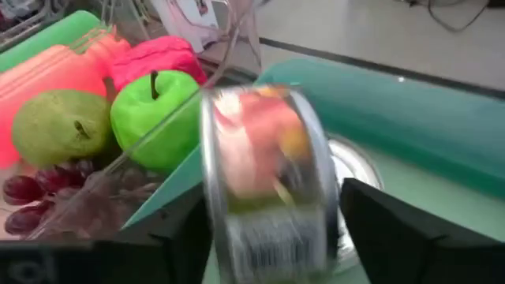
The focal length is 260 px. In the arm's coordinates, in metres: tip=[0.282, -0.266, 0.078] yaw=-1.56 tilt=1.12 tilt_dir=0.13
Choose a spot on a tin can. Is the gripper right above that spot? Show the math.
Tin can: pixel (268, 185)
Spot straight below the gripper: (278, 187)
Offset right in the image: about 0.001 m
Offset up in the image: about -0.017 m
Image right, in the arm's axes = (cos(yaw), sin(yaw)) = (cos(-1.56), sin(-1.56)) = (0.011, -1.000)
Image up, in the arm's axes = (-sin(yaw), cos(yaw)) = (1.000, 0.011)
Move = offset right * image right + offset up * image up = 0.001 * (0.011, -1.000) + (-0.017) * (1.000, 0.011) = (-0.017, -0.001) m
Goal = tip + move = (0.282, -0.266) + (-0.017, -0.001) = (0.265, -0.267) m
Length of the move = sqrt((-0.017)^2 + (-0.001)^2) = 0.017 m
Lined up (within 0.02 m)? 0.017 < 0.02, so yes
